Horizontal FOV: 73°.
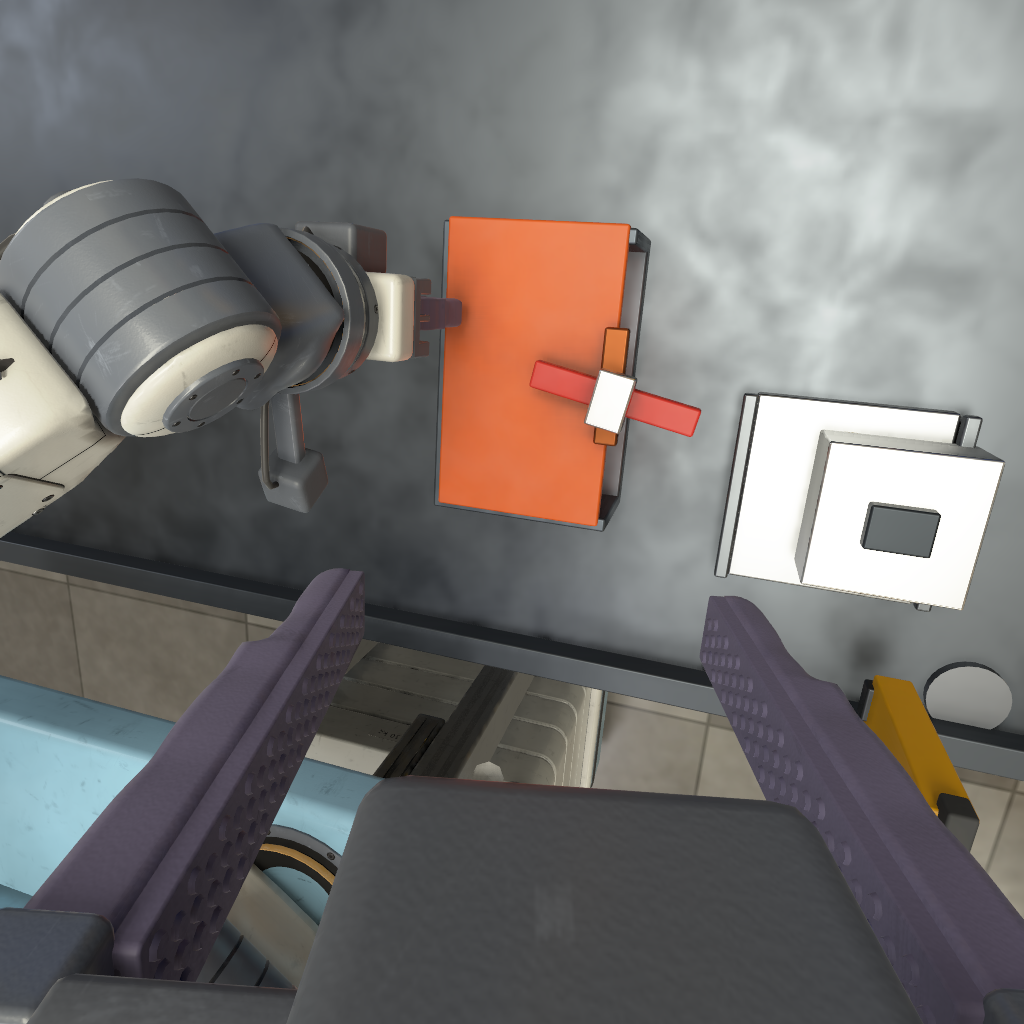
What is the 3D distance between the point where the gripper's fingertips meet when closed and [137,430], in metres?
0.149

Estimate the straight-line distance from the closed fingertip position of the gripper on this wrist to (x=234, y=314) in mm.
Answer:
133

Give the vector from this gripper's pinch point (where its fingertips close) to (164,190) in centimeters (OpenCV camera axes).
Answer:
(-11.6, -12.7, 5.4)

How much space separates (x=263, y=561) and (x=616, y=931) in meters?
0.692

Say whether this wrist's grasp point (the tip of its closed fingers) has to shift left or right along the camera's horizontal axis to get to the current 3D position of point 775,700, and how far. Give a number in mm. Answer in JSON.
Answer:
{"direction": "right", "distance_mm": 41}

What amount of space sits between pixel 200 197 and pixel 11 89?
0.691 feet

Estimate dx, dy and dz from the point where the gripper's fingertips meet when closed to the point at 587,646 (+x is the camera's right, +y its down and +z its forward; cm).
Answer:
(6.0, 9.3, 43.9)

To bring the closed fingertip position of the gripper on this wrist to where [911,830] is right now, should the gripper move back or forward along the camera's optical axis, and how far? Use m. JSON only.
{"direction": "back", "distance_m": 0.075}

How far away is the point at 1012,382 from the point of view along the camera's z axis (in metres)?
0.463

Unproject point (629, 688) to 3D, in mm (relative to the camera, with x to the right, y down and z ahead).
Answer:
(97, 145, 572)

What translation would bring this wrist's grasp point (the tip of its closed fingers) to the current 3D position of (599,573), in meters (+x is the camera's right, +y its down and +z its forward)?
(0.068, 0.027, 0.418)

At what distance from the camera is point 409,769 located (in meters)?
0.845

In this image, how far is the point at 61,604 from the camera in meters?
2.039

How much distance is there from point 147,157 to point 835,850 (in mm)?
713

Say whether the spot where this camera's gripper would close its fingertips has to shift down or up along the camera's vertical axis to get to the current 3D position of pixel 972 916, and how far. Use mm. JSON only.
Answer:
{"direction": "down", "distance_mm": 21}

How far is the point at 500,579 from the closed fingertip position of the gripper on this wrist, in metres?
0.448

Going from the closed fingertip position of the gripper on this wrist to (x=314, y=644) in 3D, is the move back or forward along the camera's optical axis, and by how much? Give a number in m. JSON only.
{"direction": "back", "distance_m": 0.038}

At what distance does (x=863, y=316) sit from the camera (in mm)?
478

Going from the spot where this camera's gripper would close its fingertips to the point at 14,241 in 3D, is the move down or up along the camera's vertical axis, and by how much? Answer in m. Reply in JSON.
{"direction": "up", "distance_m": 0.103}

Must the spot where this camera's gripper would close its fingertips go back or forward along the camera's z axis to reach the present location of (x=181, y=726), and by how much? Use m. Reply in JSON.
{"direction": "back", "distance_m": 0.064}
